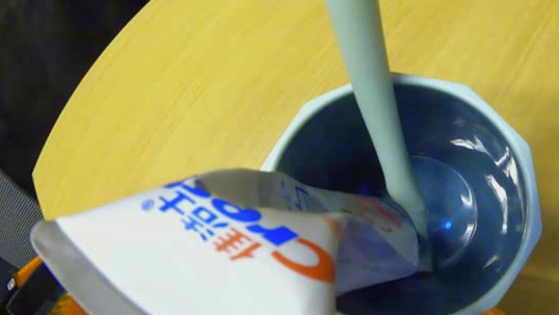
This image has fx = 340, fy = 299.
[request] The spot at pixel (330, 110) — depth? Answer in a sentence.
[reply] It's 9.3 cm away.
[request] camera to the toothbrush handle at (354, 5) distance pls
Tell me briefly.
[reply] Roughly 5.7 cm.
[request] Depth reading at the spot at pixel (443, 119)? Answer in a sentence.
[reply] Its depth is about 9.1 cm.
